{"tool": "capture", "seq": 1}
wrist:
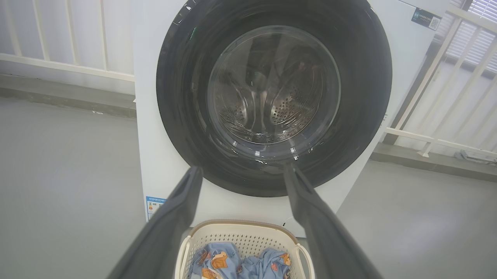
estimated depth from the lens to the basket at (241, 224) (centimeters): 52.7
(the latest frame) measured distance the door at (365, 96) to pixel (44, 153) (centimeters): 116.1
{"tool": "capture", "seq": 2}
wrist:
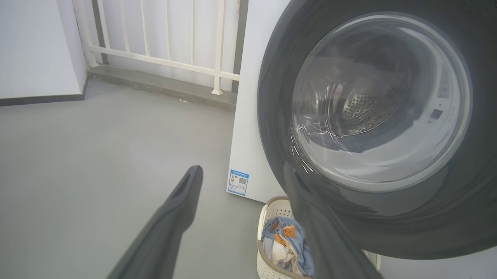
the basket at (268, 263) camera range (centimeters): 41.3
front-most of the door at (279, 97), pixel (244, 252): door at (279, 97)
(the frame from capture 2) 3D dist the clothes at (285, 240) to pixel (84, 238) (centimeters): 57.1
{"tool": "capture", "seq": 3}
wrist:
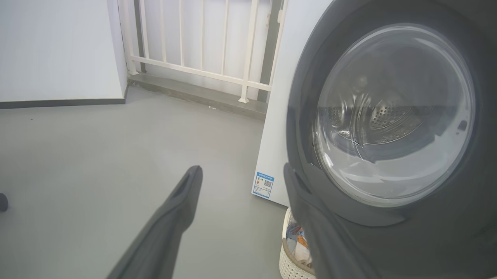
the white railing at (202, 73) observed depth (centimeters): 149.0
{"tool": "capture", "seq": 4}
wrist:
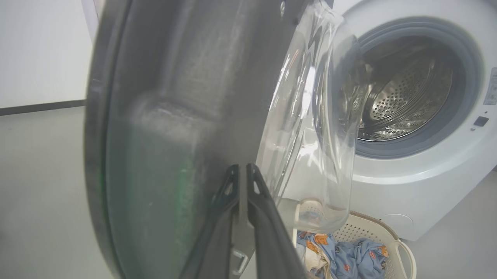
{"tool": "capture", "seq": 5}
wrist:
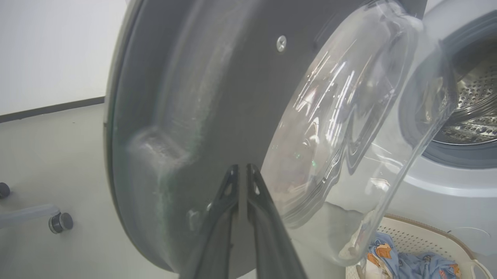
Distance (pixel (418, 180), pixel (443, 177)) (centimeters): 5.1
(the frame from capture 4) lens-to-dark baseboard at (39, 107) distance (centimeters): 112.5
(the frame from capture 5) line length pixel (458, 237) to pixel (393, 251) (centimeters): 18.7
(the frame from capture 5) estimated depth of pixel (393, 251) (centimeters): 48.0
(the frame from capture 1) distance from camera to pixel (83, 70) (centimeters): 111.0
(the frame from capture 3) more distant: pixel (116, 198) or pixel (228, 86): pixel (228, 86)
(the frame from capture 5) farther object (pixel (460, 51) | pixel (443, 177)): pixel (443, 177)
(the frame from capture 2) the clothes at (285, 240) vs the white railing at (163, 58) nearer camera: clothes
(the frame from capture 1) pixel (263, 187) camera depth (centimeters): 49.3
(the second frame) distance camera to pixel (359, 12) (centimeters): 36.5
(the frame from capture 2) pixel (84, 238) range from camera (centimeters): 53.2
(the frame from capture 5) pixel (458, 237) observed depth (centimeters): 47.4
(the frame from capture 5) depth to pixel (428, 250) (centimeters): 47.3
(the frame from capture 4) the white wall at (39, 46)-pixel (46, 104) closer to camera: white wall at (39, 46)
